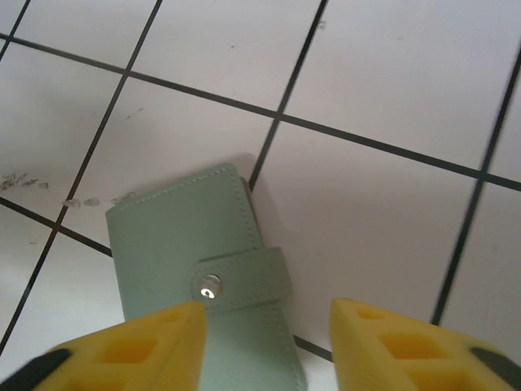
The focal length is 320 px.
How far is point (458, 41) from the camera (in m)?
0.156
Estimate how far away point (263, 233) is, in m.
0.159
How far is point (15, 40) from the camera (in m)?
0.217
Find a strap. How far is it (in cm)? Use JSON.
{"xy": [254, 277], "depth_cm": 13.5}
